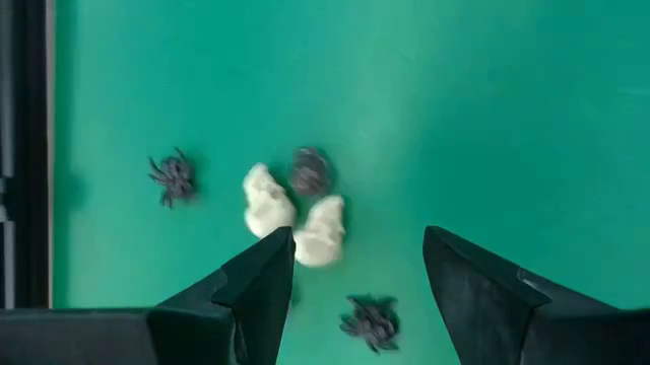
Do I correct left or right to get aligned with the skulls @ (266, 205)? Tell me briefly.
Should be left.

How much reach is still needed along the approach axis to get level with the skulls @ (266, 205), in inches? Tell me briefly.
1in in the pointing direction.

